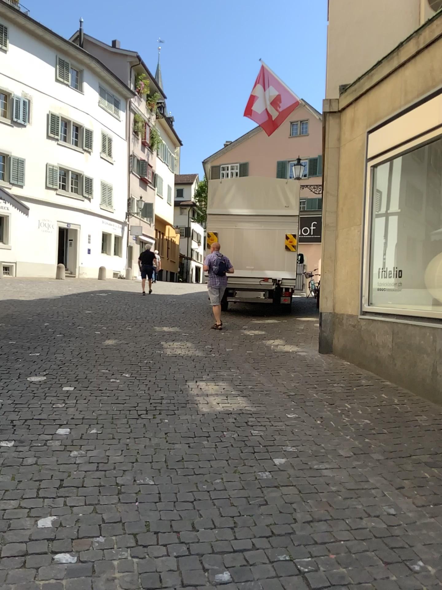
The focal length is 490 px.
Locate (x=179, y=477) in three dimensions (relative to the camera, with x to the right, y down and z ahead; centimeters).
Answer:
(-27, 117, 311)

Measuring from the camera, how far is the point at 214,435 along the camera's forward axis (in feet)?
12.6

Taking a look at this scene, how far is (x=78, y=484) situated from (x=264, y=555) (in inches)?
48.4

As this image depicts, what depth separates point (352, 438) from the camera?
392cm

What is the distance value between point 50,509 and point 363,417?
9.26 ft

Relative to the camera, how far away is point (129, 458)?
3.34 metres

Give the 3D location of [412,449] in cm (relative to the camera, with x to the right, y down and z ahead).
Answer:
(144, 118, 371)

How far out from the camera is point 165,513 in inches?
105

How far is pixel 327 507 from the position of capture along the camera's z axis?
2.85 metres

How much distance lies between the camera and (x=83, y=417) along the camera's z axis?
4098 millimetres

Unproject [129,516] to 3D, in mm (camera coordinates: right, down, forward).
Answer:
(-497, 1190, 2617)

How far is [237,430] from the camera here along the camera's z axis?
3973 millimetres

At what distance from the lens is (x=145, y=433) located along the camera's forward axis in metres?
3.82

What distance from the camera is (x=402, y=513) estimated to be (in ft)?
9.22

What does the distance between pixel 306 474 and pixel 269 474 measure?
25cm
